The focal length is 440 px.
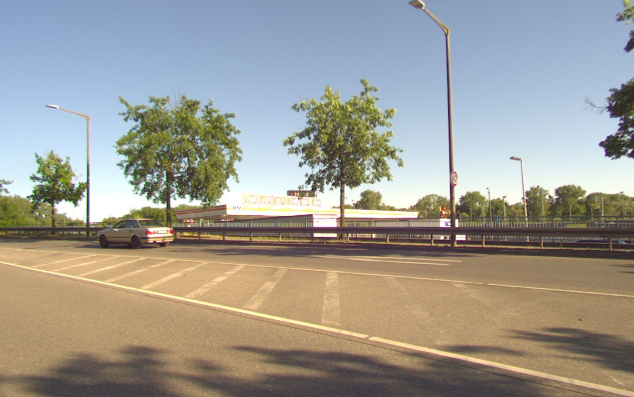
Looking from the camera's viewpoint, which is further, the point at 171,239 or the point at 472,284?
the point at 171,239

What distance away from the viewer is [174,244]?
2002cm

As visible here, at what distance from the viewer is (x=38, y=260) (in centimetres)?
1636

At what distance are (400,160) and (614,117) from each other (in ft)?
25.5

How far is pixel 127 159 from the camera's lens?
27614 mm

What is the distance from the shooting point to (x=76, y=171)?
3597 cm

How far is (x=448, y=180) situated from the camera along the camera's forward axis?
54.6 ft

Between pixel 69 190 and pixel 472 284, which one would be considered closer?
pixel 472 284

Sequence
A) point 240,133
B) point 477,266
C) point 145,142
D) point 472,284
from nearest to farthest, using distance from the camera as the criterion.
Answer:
1. point 472,284
2. point 477,266
3. point 145,142
4. point 240,133

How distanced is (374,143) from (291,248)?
6.58m

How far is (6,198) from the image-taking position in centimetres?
4314

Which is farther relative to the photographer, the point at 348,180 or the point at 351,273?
the point at 348,180

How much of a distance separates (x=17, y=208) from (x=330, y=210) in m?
32.3

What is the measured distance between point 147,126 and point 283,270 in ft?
60.3

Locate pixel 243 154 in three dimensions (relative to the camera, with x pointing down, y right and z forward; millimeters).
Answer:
(-2844, -4957, 29531)

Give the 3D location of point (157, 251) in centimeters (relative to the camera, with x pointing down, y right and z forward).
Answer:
(234, -714, 1974)

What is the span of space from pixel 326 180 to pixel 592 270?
12869 mm

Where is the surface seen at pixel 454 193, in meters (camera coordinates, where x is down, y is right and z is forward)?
(-0.18, 5.31, 16.65)

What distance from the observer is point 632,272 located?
9.90m

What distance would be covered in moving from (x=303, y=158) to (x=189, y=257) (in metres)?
6.62

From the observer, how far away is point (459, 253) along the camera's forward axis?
15499mm

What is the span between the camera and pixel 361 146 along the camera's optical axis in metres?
18.9

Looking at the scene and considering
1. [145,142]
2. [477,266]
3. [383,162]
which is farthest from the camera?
[145,142]
